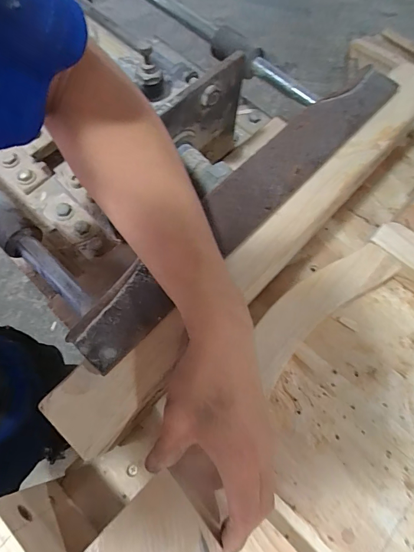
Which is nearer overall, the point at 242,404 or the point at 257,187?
the point at 242,404

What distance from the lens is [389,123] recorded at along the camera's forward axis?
13.93 inches

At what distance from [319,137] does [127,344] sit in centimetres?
25.5

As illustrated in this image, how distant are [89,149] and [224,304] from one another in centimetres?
13.5

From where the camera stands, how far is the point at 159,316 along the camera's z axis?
0.258 m

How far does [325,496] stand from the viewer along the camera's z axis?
1.012 feet

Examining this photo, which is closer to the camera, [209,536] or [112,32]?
[209,536]

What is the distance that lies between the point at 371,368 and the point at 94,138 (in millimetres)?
328

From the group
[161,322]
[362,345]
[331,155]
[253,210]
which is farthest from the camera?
[362,345]

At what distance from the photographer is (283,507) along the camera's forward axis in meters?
0.302

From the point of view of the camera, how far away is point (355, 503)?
0.307 metres

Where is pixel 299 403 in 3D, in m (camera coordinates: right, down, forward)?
(0.090, 0.124, 0.339)

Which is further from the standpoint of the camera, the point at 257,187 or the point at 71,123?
the point at 257,187

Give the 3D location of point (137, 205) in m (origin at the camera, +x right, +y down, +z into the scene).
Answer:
(-0.048, -0.048, 0.240)

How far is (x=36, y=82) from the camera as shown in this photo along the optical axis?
0.192 meters

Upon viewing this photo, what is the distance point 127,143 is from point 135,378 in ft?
0.527

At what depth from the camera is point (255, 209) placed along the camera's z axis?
298mm

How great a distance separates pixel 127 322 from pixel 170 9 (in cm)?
46.3

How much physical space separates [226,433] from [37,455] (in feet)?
0.812

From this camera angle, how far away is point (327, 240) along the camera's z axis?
0.409m

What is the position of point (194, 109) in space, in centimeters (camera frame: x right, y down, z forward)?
(-1.3, -16.4, 34.6)

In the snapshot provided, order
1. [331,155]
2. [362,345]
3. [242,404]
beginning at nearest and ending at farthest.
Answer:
1. [242,404]
2. [331,155]
3. [362,345]

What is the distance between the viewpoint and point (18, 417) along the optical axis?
0.357 metres
